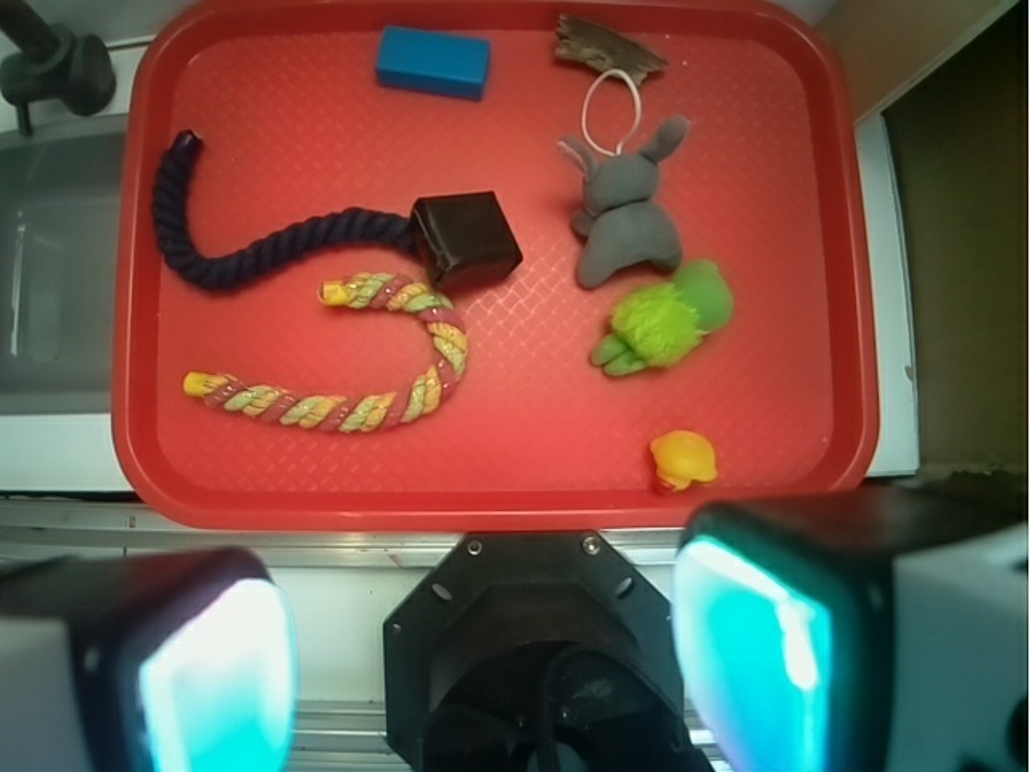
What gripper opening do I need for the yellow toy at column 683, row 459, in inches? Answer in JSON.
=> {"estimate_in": 1.2}
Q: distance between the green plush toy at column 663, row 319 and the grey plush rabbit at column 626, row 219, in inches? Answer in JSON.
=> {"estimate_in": 2.2}
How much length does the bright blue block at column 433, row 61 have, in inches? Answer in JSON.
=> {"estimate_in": 2.4}
